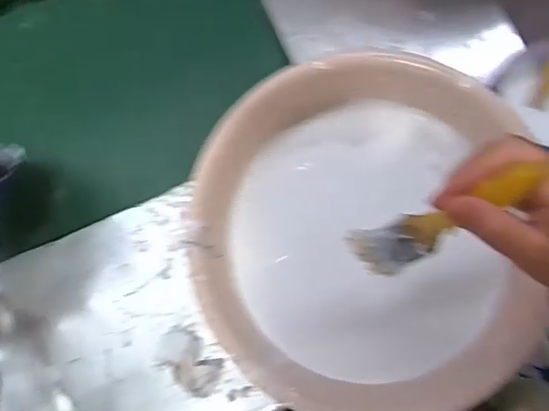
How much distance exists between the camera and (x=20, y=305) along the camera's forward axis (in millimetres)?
545

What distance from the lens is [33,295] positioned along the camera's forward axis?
54.8 centimetres

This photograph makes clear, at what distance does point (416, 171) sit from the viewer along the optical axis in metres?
0.490

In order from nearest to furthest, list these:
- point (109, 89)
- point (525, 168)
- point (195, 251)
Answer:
point (525, 168)
point (195, 251)
point (109, 89)

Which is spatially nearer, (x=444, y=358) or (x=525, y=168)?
(x=525, y=168)

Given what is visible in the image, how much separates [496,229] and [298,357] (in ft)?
0.995

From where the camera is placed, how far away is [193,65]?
582 mm

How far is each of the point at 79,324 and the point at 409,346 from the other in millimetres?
331

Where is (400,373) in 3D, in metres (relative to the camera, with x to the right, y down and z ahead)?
(0.123, 0.165, 0.496)

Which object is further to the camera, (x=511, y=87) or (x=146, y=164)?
(x=146, y=164)

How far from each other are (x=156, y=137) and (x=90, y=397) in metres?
0.280

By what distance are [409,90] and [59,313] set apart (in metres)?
0.409

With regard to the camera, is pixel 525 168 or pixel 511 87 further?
pixel 511 87

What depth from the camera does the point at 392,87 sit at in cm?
47.7

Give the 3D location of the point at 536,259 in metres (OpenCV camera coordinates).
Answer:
(0.157, 0.032, 0.298)

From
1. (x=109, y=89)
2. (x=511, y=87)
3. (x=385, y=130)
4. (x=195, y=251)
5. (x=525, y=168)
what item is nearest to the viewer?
(x=525, y=168)

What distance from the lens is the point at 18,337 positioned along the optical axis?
1.768ft

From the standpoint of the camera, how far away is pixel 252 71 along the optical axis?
1.846 feet

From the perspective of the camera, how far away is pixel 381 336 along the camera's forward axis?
0.504 meters

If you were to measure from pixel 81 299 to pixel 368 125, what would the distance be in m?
0.338

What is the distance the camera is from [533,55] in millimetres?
501

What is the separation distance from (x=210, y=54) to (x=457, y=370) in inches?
15.86

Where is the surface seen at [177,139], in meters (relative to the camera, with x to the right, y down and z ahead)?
(-0.106, -0.073, 0.599)
